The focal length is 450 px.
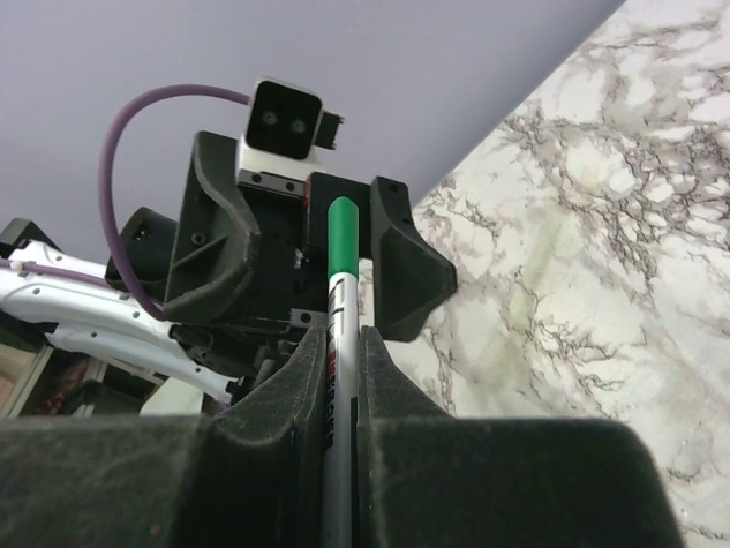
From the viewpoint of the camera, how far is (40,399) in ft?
7.464

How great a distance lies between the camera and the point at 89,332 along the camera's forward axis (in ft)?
1.458

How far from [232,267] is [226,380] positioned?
328 millimetres

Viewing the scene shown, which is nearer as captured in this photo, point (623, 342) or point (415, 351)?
point (623, 342)

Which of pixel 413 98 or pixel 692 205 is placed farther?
pixel 413 98

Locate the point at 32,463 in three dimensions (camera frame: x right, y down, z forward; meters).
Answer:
(-0.024, 0.014, 0.032)

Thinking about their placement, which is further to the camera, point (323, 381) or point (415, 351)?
point (415, 351)

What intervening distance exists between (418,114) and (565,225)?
1.019 feet

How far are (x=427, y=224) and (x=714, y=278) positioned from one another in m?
0.371

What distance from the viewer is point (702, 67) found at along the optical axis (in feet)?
1.505

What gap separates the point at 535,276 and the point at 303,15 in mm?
438

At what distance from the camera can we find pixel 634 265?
1.306ft

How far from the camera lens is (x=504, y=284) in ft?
1.626

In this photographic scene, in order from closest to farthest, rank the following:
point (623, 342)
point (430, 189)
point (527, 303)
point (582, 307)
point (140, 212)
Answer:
point (140, 212), point (623, 342), point (582, 307), point (527, 303), point (430, 189)

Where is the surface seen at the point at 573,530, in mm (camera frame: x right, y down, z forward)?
(14, 17, 29)

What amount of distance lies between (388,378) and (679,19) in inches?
25.06

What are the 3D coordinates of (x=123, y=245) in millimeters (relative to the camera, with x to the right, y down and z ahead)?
(-151, -18, 282)

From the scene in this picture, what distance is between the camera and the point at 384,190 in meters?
0.261

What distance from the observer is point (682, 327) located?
0.344m

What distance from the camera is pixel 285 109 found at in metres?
0.270

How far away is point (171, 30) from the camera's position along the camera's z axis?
0.559m

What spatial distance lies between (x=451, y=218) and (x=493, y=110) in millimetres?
212

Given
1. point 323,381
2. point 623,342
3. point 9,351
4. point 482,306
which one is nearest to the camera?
point 323,381
